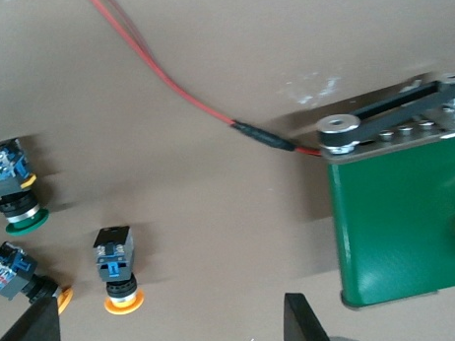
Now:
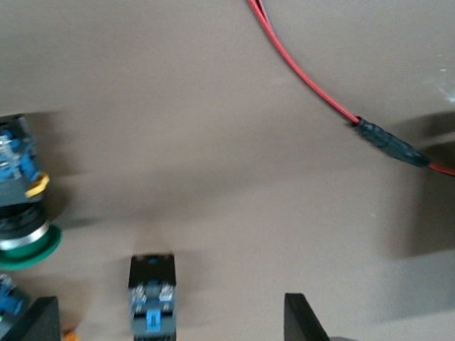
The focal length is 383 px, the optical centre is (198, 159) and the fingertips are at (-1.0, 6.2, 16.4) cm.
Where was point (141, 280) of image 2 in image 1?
[103, 241]
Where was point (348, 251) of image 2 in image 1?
[259, 218]
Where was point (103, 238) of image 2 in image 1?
[80, 217]
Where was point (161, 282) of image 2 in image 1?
[115, 242]
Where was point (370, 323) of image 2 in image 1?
[296, 277]
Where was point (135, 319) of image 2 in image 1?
[101, 270]
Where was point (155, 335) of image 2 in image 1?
[116, 280]
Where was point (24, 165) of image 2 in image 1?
[18, 168]
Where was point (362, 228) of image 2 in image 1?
[265, 200]
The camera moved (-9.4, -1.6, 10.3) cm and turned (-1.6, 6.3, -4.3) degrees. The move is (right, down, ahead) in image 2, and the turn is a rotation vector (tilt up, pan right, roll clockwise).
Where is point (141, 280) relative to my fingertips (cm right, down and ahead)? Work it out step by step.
Match in image 1: (103, 241)
Lens distortion: small
Without the rotation = (103, 241) rotated by (1.6, -6.3, 4.3) degrees = (52, 223)
Parallax in x = 52 - 141 = -89 px
Pixels from centre = 52 - 198 = -146 px
Depth = (focal length * move right - pixels from centre * move ahead) / parallax = (383 * (-9.4) - (-146) * 10.3) / (-89) = (-3600.2 - (-1503.8)) / (-89) = -2096.4 / (-89) = 23.6 cm
Right of the camera = (x - centre x) * depth / focal length = (141 - 198) * 23.6 / 383 = -3.5 cm
Down from the camera = (y - centre y) * depth / focal length = (280 - 159) * 23.6 / 383 = 7.5 cm
Offset = (right, down, depth) - fingertips = (-3.5, 7.5, 23.6) - (-1.0, 6.2, 16.4) = (-2.5, 1.3, 7.2) cm
Between the fingers? no
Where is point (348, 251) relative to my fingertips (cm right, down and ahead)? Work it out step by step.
Match in image 1: (259, 218)
Lens distortion: small
Without the rotation = (259, 218) rotated by (1.6, -6.3, 4.3) degrees = (212, 209)
Parallax in x = 212 - 348 = -136 px
Pixels from centre = 212 - 198 = 14 px
Depth = (focal length * move right - pixels from centre * move ahead) / parallax = (383 * (-9.4) - 14 * 10.3) / (-136) = (-3600.2 - 144.2) / (-136) = -3744.4 / (-136) = 27.5 cm
Right of the camera: about 10.9 cm
Down from the camera: about 6.7 cm
Offset = (right, down, depth) - fingertips = (10.9, 6.7, 27.5) - (-1.0, 6.2, 16.4) = (11.9, 0.5, 11.1) cm
Between the fingers? no
